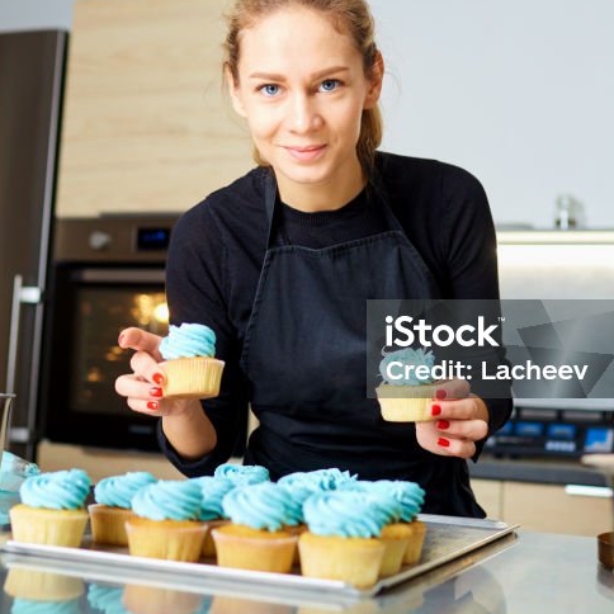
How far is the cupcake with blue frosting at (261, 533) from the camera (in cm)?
90.2
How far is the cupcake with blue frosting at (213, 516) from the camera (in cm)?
97.6
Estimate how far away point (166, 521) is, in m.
0.927
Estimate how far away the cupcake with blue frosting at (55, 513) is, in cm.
97.0
